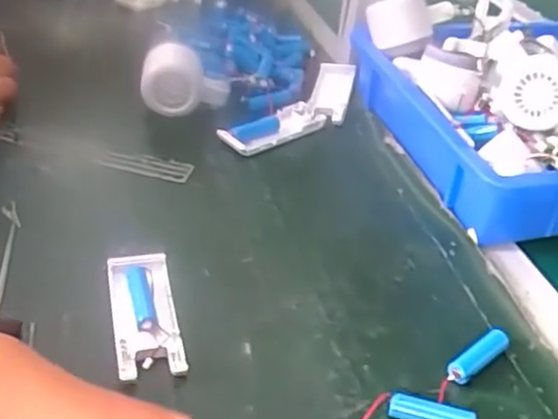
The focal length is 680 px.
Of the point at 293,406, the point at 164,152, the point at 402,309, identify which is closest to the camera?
the point at 293,406

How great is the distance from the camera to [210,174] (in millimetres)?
587

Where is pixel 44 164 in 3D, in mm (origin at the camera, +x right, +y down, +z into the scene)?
(-195, -38, 574)

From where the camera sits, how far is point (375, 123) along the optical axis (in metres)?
0.65

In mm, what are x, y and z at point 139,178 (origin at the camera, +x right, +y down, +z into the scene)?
(-117, -27, 577)

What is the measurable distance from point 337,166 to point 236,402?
0.27 metres

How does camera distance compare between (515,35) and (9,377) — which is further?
(515,35)

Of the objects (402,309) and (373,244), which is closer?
(402,309)

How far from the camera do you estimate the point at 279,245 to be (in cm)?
52.3

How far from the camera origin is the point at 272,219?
21.54 inches

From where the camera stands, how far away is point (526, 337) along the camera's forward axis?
45.6 cm

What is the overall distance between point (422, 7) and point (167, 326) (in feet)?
1.29

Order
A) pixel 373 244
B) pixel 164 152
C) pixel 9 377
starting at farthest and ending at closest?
1. pixel 164 152
2. pixel 373 244
3. pixel 9 377

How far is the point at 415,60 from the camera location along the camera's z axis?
63.0 cm

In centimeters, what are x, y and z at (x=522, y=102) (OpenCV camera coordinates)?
(19.5, -8.5, 53.3)

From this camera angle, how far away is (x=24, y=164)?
1.883 feet

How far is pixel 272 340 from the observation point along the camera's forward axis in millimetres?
447

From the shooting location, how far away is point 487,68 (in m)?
0.58

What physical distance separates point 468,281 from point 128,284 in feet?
0.80

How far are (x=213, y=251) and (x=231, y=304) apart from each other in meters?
0.05

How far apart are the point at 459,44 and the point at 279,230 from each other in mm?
245

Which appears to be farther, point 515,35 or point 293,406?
point 515,35

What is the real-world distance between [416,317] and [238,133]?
248 mm
